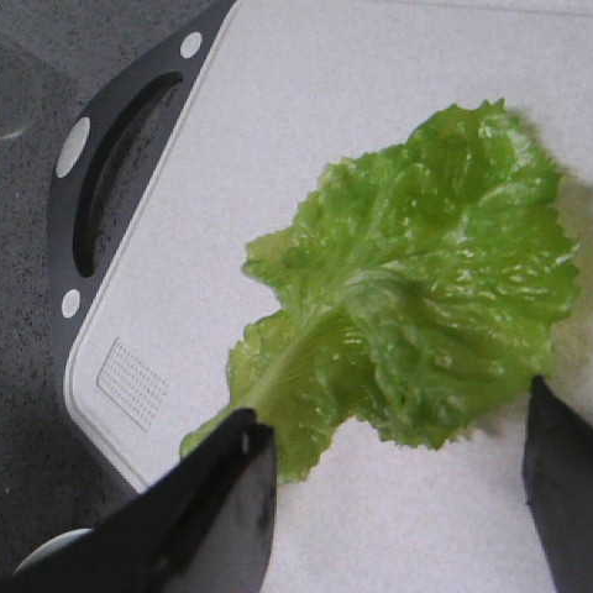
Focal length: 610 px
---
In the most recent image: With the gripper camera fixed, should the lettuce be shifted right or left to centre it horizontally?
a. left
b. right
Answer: a
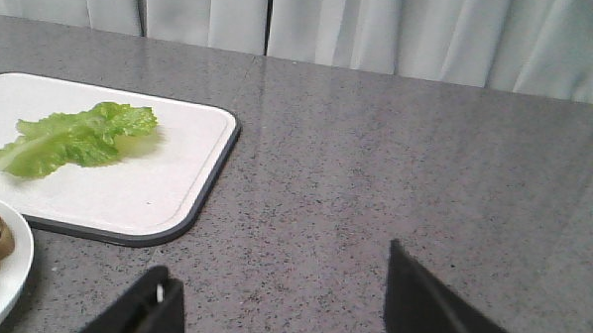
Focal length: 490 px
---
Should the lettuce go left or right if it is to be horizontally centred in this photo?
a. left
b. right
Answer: b
